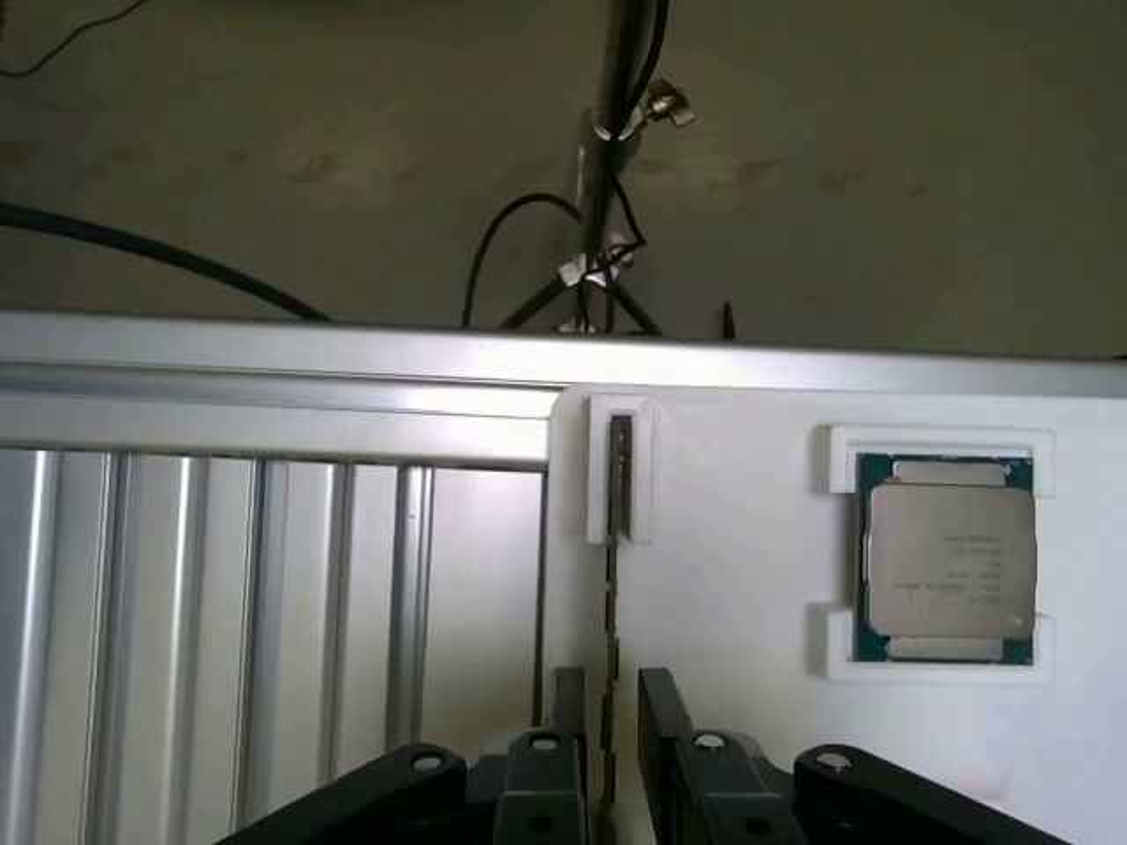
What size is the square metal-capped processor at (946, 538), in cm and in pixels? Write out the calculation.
Actual span ≈ 5.1 cm
Endpoints: (945, 660), (948, 457)
Span in pixels = √((948 − 945)² + (660 − 457)²) = 203 px
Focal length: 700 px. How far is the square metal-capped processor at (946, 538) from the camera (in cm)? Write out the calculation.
Distance = focal length × actual span / span in pixels = 700 × 5.1 / 203 = 17.6 cm
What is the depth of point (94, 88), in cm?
106.0
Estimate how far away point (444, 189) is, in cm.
106.4
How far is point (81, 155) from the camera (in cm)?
105.4
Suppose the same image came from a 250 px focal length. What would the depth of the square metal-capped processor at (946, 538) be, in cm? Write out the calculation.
Distance = focal length × actual span / span in pixels = 250 × 5.1 / 203 = 6.3 cm
